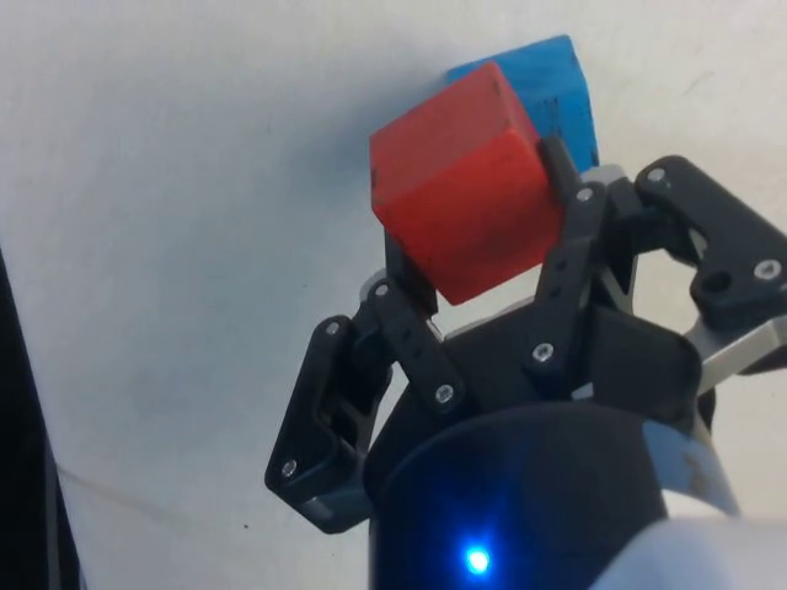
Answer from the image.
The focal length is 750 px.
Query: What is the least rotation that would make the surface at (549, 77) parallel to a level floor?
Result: About 90 degrees.
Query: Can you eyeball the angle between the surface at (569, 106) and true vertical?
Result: About 85 degrees.
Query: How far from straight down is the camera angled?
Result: About 38 degrees.
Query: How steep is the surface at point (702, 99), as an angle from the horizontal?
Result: About 0 degrees.
